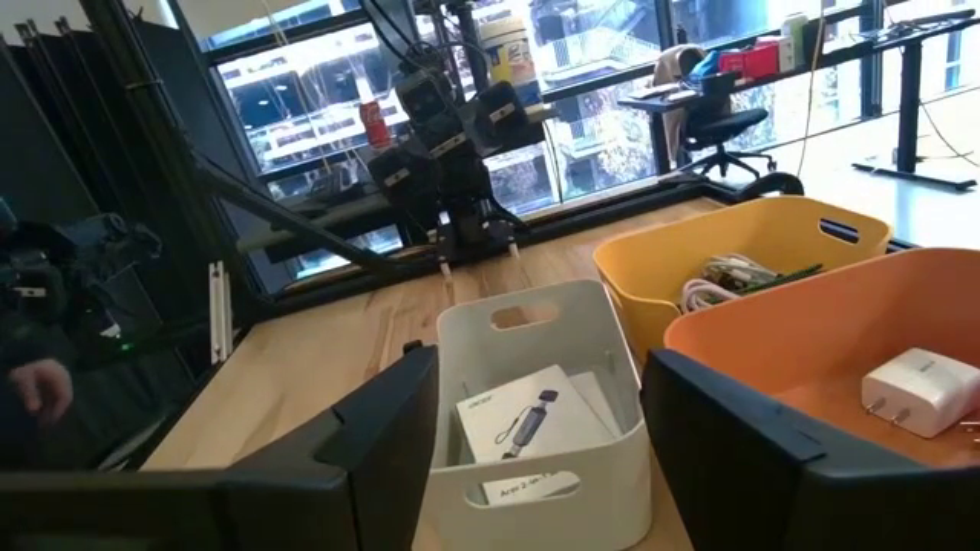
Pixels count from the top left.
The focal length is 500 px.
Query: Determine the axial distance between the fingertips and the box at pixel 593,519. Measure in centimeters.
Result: 10.1 cm
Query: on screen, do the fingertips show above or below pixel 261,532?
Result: Above
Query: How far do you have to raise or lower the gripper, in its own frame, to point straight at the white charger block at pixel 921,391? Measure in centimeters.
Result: Down: 10.2 cm
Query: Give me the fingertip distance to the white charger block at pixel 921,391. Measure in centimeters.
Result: 28.9 cm
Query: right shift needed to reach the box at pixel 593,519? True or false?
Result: True
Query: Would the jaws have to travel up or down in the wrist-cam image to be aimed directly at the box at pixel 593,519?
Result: Down
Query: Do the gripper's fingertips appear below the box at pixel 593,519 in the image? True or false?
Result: False
